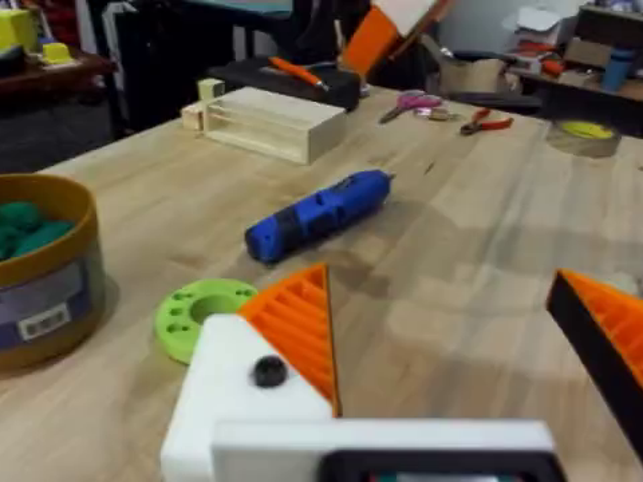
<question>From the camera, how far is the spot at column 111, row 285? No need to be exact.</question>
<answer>44 cm.</answer>
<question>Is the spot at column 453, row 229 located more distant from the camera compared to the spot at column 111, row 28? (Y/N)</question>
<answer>N.</answer>
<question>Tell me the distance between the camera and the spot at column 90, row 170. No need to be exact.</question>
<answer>64 cm.</answer>
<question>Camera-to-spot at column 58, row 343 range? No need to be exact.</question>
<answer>36 cm.</answer>
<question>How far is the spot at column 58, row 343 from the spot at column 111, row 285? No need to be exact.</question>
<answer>9 cm.</answer>
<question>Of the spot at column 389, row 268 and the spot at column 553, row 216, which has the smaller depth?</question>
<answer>The spot at column 389, row 268.</answer>
